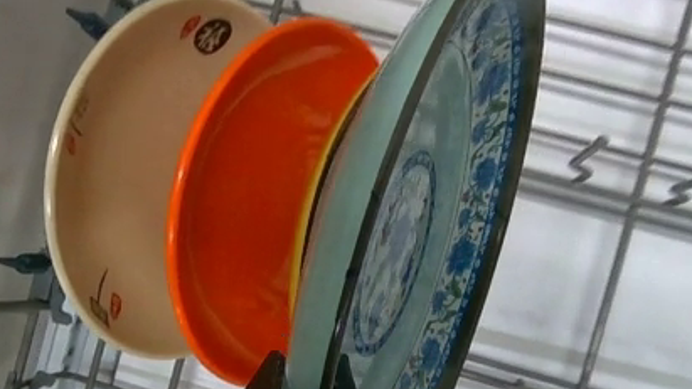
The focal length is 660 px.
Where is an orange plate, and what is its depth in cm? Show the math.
Pixel: (270, 115)
Edges: (199, 359), (308, 19)
Size in the image = √((308 - 199)² + (359 - 19)²) = 357 px
Actual size ≈ 12.9 cm
Depth = focal length × actual size / size in the image = 660 × 12.9 / 357 = 23.8 cm
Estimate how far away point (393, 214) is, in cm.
16.9
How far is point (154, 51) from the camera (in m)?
0.248
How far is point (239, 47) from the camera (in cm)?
28.3
